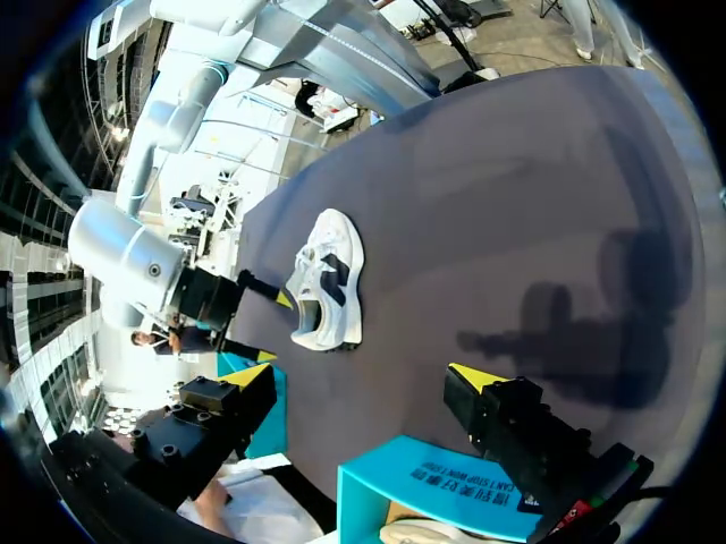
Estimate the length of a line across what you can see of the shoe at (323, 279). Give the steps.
Actual size ≈ 13.0 cm
Opposite edges: (289, 278), (358, 280)
Apparent size = √((358 − 289)² + (280 − 278)²) = 69 px
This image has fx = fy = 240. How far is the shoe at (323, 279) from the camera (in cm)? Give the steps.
Depth = focal length × actual size / apparent size = 240 × 13.0 / 69 = 45.2 cm
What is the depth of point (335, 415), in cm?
47.1
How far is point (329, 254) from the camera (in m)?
0.437
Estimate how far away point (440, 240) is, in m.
0.355
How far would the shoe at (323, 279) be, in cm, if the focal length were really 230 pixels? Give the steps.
Depth = focal length × actual size / apparent size = 230 × 13.0 / 69 = 43.3 cm
